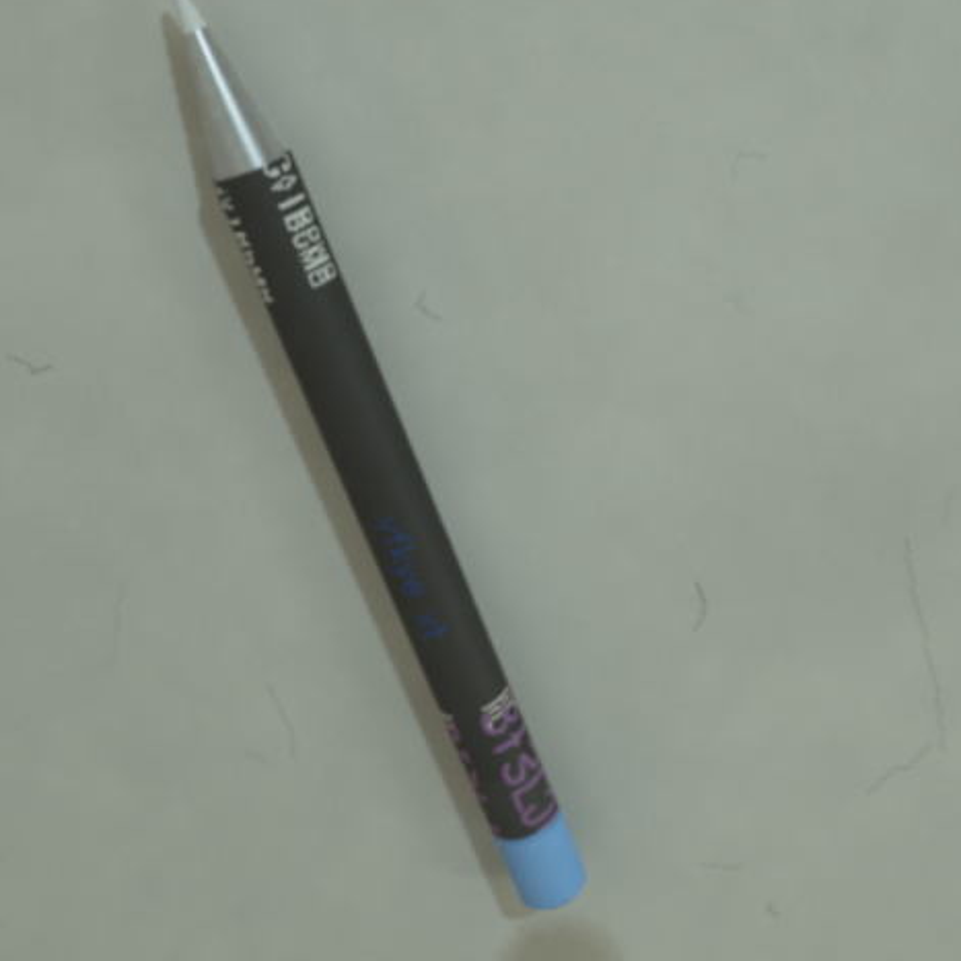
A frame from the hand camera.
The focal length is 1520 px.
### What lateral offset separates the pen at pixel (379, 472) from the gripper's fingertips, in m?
0.026 meters to the left

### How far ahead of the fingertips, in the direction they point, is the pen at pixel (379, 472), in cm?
About 10.0 centimeters

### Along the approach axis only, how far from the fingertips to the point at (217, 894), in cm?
About 10.9 centimeters

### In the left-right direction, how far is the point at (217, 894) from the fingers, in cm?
5.4 centimeters to the left

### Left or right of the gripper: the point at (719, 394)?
Right

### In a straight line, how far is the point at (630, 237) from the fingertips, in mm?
About 113 millimeters

